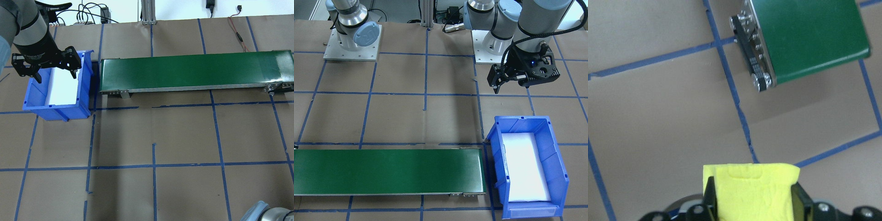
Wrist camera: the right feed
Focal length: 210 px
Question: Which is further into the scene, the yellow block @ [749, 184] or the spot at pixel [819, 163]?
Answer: the spot at pixel [819, 163]

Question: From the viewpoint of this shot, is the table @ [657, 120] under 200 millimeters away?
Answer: no

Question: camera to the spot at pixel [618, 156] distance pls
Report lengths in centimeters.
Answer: about 32.7 centimeters

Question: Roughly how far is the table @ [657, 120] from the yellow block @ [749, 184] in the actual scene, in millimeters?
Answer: about 239 millimeters

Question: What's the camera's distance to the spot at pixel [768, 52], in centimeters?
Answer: about 28.9 centimeters

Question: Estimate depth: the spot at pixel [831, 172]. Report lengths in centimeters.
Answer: about 37.4 centimeters

